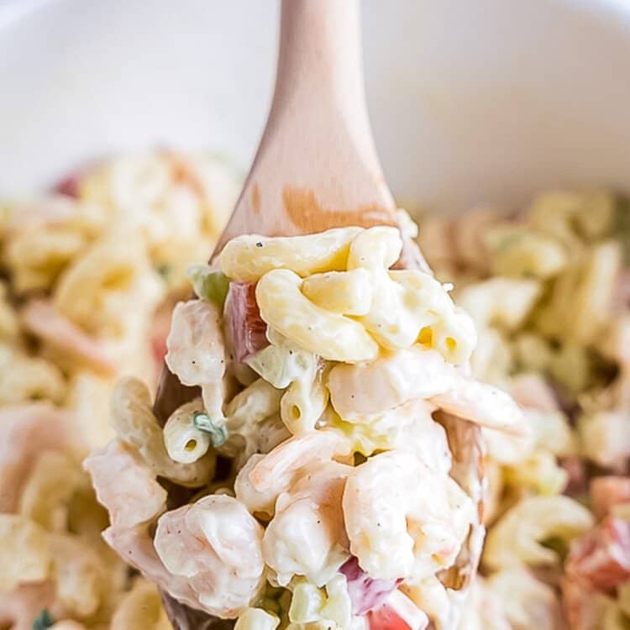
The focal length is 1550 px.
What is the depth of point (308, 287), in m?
0.31
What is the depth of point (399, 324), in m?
0.30
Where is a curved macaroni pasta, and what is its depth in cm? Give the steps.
Position in the image: (286, 254)
Endpoints: (221, 261), (349, 246)
Size in the image = √((349 − 221)² + (261 − 246)²) = 129 px
Physical size ≈ 2.6 cm
Depth = focal length × physical size / size in the image = 1550 × 2.6 / 129 = 31.2 cm
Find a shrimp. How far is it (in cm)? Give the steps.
Position in the image: (420, 384)
Endpoints: (329, 377), (517, 406)
Size in the image = √((517 − 329)² + (406 − 377)²) = 190 px
Physical size ≈ 3.8 cm
Depth = focal length × physical size / size in the image = 1550 × 3.8 / 190 = 31.0 cm
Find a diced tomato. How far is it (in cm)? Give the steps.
Position in the image: (245, 320)
Endpoints: (239, 282), (250, 355)
Size in the image = √((250 − 239)² + (355 − 282)²) = 74 px
Physical size ≈ 1.5 cm
Depth = focal length × physical size / size in the image = 1550 × 1.5 / 74 = 31.4 cm
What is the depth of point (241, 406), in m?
0.32
